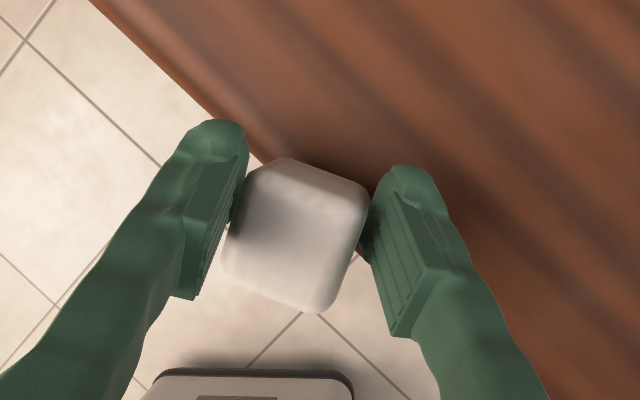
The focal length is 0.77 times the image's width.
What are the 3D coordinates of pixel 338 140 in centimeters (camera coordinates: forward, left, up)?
(15.1, -0.6, 1.8)

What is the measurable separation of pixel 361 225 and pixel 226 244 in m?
0.04

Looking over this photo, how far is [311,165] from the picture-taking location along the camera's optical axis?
0.15m

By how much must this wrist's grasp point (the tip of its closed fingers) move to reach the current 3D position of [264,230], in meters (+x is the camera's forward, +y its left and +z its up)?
(-0.013, 0.010, -0.010)

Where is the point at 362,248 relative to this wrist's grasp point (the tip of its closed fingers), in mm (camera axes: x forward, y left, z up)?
(3, -15, -16)

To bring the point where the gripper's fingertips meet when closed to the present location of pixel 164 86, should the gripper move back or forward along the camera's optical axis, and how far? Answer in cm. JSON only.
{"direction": "forward", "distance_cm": 81.4}

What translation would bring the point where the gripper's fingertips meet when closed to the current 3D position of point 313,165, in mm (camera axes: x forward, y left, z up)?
(17, -1, 8)

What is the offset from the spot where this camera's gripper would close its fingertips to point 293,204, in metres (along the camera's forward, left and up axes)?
(-0.015, 0.003, -0.003)

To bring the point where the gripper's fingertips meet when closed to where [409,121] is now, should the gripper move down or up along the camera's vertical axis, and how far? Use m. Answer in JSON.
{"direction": "up", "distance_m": 0.021}

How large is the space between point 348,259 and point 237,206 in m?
0.03

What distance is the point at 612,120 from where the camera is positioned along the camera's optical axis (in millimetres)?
141

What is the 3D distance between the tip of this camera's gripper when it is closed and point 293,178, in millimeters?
12

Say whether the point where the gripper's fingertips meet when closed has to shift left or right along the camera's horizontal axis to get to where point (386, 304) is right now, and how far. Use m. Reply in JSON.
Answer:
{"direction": "right", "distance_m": 0.019}

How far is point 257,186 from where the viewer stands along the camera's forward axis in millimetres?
122

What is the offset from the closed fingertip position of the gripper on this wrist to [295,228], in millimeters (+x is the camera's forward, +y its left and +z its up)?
(-14, 3, -9)

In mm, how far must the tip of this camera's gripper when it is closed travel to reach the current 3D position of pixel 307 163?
20

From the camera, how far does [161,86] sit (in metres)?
0.95

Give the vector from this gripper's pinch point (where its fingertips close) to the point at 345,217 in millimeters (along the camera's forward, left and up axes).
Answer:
(-16, -10, -7)

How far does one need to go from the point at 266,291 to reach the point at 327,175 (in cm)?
3.7

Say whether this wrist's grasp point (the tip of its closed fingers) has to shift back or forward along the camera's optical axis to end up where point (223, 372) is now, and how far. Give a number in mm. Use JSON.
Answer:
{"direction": "forward", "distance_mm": 795}
